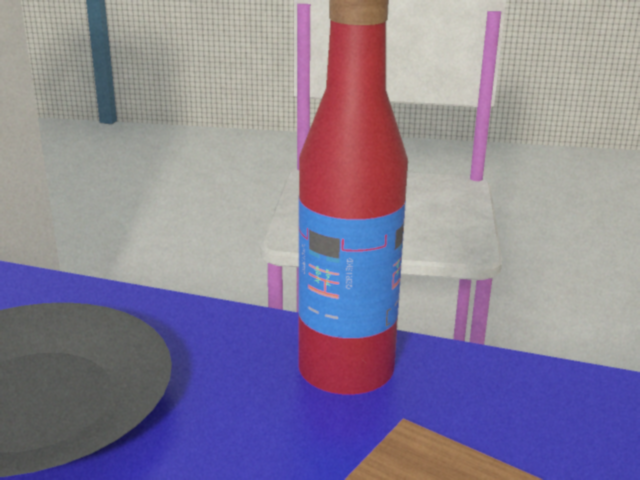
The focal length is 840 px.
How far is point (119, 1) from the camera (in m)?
3.262
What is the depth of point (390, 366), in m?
0.506
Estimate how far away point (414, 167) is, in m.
3.093
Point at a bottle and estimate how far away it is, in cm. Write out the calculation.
Pixel: (351, 212)
Edges: (299, 196), (405, 197)
Apparent size = sqrt((405 - 299)^2 + (197 - 196)^2) = 106 px
Real size: about 5.8 cm
Distance = focal length * real size / apparent size = 840 * 5.8 / 106 = 46.0 cm
